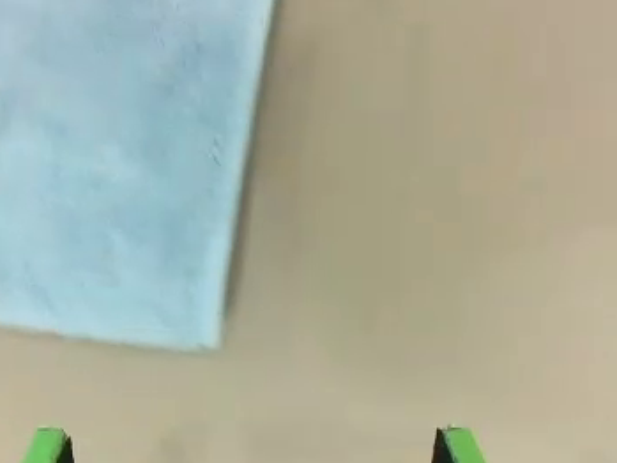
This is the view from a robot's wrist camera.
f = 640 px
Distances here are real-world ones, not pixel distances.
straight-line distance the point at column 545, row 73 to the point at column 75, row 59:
154 mm
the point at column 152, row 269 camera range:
219 mm
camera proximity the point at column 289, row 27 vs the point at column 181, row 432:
The point at column 289, row 27
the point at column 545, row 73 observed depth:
202 mm
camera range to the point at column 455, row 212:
217 mm
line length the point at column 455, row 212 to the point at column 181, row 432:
136 mm
